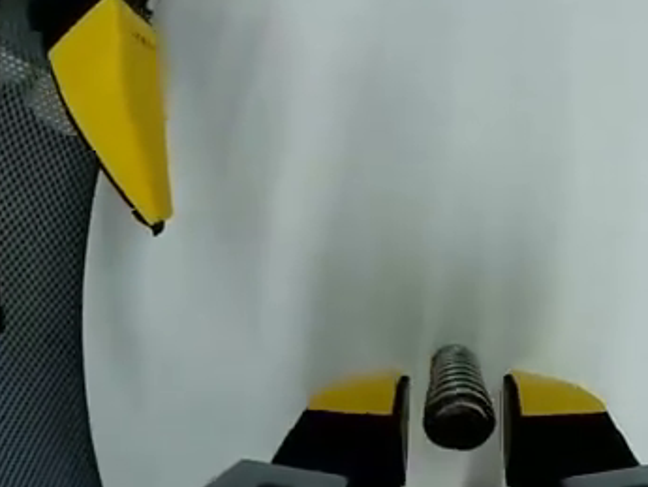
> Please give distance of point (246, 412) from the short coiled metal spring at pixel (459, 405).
Approx. 0.094m.
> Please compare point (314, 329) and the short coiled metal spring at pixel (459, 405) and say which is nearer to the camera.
The short coiled metal spring at pixel (459, 405).
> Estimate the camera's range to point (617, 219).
Approx. 0.114m.
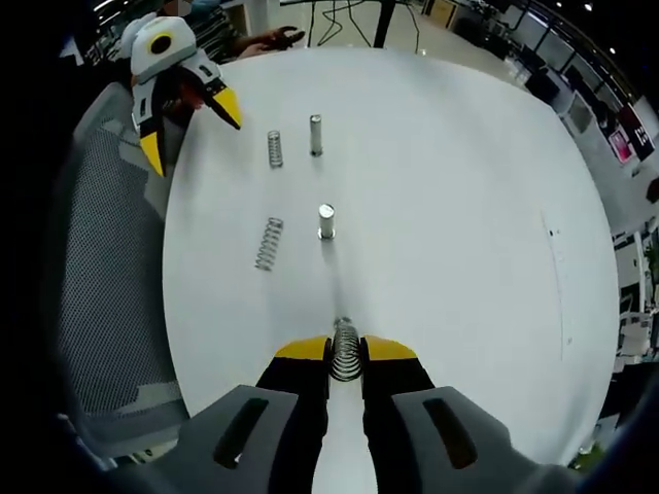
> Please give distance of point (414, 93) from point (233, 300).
Approx. 0.415m.
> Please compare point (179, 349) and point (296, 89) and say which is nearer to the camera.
Point (179, 349).
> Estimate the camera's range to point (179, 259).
Approx. 0.203m.
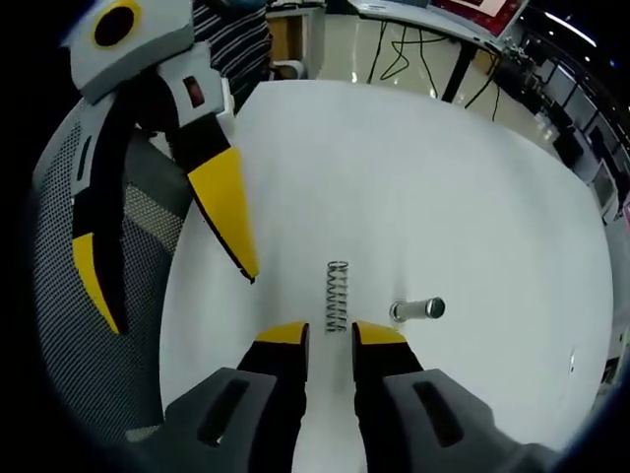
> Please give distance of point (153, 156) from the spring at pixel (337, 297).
Approx. 0.210m.
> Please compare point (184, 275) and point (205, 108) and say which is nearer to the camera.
Point (205, 108).
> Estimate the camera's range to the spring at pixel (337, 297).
Approx. 0.148m.
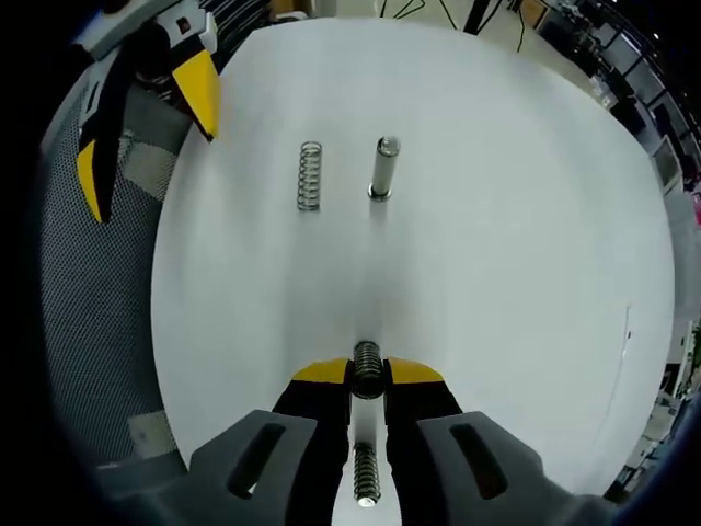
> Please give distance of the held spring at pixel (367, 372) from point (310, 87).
Approx. 0.241m.
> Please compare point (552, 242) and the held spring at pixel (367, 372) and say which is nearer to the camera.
The held spring at pixel (367, 372).
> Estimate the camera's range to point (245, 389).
Approx. 0.136m.
